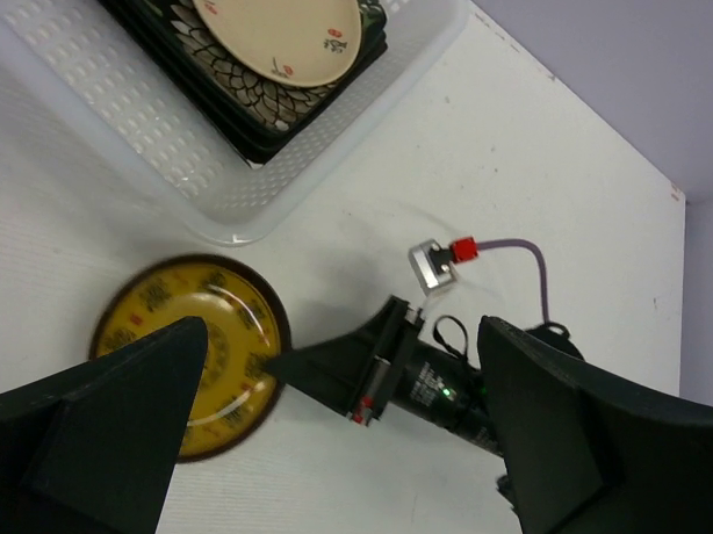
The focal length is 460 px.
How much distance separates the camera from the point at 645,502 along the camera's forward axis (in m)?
0.064

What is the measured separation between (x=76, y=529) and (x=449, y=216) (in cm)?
47.4

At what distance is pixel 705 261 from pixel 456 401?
801mm

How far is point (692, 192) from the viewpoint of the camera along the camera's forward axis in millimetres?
877

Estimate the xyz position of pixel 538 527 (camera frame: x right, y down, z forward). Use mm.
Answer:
(41, 59, 101)

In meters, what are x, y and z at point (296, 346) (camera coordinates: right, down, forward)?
(-0.052, 0.069, 0.394)

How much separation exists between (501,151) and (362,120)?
30.7 cm

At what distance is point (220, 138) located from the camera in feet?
1.231

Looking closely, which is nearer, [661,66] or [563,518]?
[563,518]

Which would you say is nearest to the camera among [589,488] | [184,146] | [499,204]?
[589,488]

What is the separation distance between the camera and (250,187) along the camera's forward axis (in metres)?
0.344

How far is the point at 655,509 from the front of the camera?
0.208ft

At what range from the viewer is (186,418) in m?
0.132

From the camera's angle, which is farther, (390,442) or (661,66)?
(661,66)

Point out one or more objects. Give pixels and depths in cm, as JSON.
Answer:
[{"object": "cream plate", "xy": [280, 30], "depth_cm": 35.8}, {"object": "yellow plate", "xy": [236, 365], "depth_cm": 34.4}]

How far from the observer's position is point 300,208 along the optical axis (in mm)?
412

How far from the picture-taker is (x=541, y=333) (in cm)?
29.5

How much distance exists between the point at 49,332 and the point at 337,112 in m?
0.264
